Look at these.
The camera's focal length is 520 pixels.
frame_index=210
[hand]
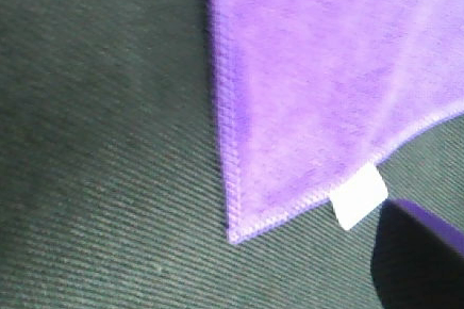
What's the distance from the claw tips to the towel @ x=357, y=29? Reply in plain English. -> About 0.105 metres.
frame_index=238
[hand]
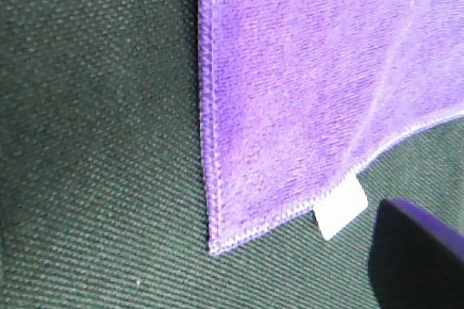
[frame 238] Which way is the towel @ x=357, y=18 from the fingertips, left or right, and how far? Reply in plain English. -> For the towel @ x=357, y=18: 0.059 metres right.
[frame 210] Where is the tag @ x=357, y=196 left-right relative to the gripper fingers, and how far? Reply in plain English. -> For the tag @ x=357, y=196: 0.067 metres right.
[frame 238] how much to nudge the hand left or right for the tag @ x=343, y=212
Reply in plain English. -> 0.061 metres right.
